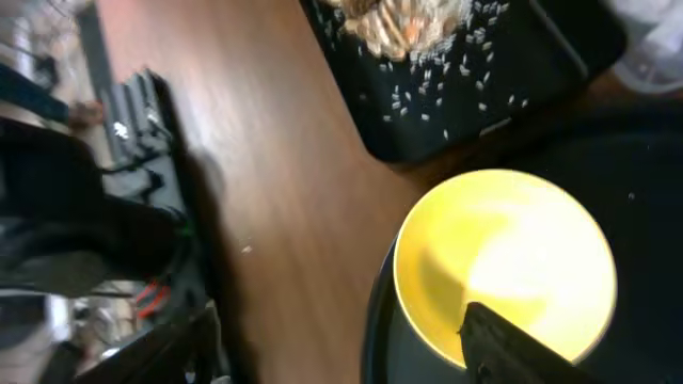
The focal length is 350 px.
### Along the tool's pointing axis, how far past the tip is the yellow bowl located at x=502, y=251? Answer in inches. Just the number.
5.0

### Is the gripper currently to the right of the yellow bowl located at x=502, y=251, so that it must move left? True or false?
false

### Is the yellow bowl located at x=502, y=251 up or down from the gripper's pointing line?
down

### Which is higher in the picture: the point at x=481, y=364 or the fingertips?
the fingertips

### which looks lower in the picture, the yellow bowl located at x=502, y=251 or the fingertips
the fingertips

